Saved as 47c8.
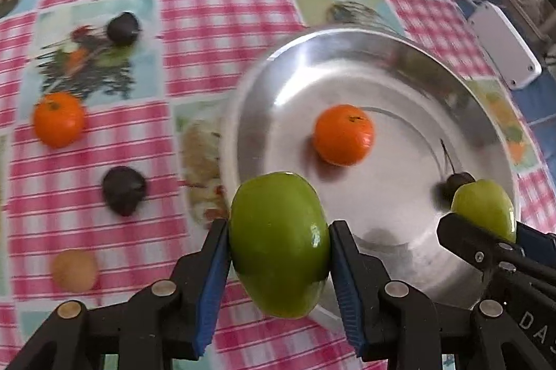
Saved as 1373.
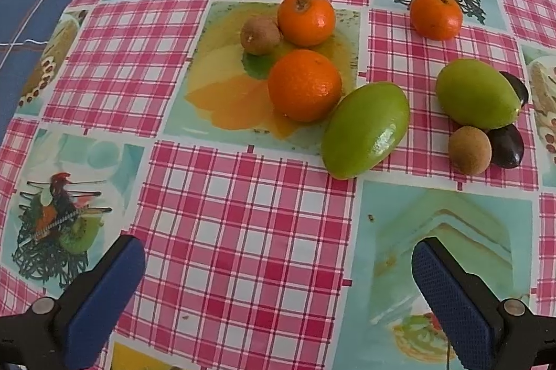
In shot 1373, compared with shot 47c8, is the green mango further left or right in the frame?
right
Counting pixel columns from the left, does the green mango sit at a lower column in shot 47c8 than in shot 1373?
yes
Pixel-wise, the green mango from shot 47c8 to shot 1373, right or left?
right
